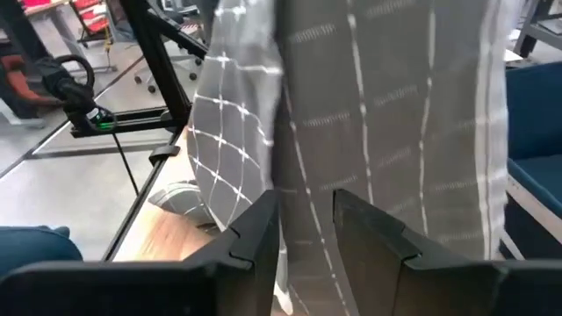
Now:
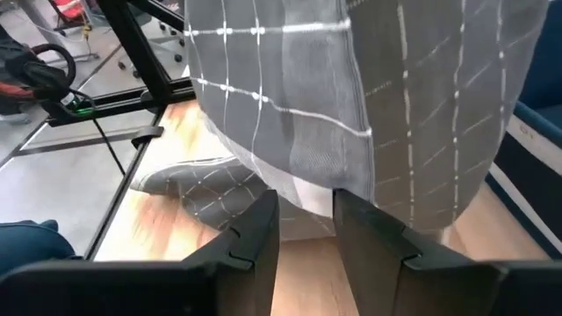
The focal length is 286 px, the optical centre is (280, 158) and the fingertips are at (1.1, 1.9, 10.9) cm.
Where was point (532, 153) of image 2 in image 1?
[521, 205]
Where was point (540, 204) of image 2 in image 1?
[523, 244]
